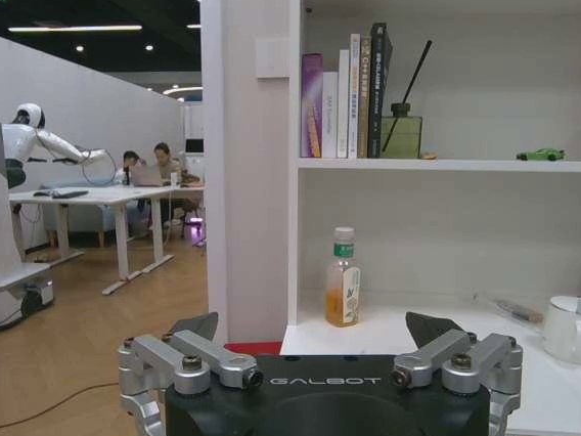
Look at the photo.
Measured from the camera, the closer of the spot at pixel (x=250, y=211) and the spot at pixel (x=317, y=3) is the spot at pixel (x=317, y=3).
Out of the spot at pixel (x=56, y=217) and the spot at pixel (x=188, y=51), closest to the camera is the spot at pixel (x=56, y=217).
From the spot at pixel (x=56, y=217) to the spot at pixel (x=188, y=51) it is 331 centimeters.
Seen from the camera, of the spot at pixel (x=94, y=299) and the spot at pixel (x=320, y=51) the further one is the spot at pixel (x=94, y=299).
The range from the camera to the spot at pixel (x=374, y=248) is 103 centimeters.
